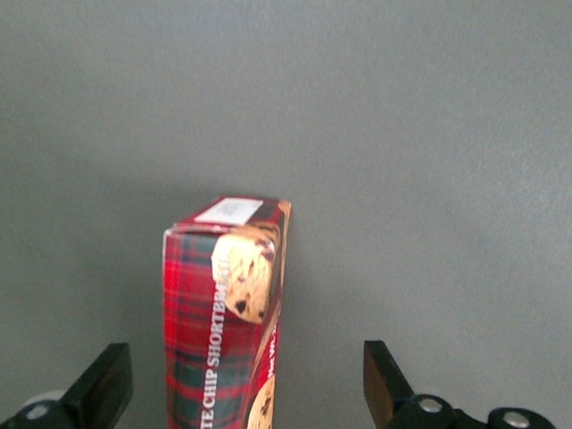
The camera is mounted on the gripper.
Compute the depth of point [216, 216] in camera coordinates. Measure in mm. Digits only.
157
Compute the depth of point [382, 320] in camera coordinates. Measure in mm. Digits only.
236
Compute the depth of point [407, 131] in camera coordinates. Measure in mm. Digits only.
217
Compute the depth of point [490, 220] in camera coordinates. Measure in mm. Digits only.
225
